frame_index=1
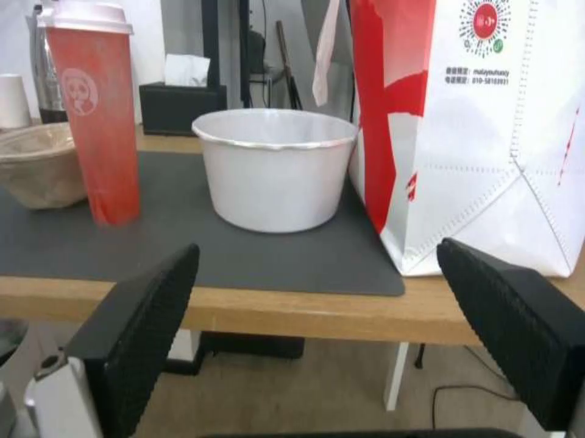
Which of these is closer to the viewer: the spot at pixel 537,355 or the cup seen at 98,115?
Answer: Looks like the spot at pixel 537,355.
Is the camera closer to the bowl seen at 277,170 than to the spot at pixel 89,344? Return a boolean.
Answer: false
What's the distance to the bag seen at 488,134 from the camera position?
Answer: I'd estimate 27.4 centimetres.
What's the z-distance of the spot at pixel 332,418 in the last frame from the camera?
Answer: About 115.6 centimetres.
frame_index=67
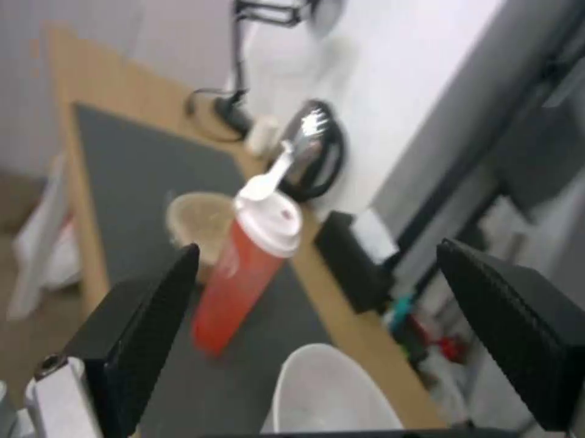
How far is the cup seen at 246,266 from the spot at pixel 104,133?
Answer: About 40.6 centimetres.
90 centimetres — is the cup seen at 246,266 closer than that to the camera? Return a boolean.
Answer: true
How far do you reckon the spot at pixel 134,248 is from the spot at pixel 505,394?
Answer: 294.9 centimetres
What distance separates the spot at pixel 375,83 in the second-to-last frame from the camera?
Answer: That's 31.2 centimetres.
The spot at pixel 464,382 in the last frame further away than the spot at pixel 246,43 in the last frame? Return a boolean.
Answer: true
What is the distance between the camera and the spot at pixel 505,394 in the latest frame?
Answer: The depth is 239.0 centimetres.
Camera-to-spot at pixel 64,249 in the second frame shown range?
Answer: 102.7 centimetres or so.
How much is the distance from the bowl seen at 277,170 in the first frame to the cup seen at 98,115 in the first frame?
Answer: 20.7 centimetres
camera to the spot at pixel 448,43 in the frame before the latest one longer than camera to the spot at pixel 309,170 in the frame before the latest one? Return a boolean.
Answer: false
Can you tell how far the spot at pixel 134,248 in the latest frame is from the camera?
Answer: 44.7 centimetres, roughly.
